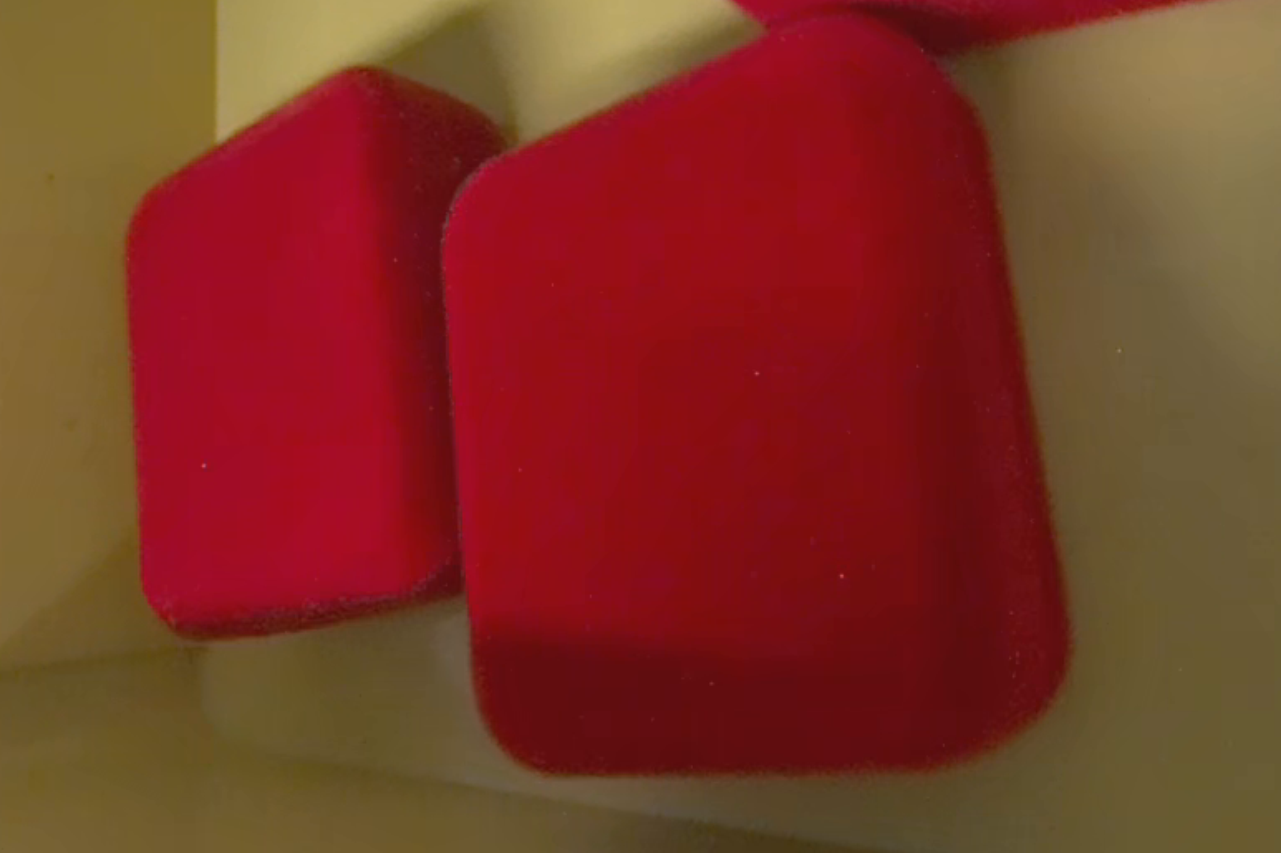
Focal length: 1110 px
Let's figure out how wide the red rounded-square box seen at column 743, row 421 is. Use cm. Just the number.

5.2

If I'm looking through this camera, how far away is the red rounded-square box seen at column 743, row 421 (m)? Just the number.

0.090

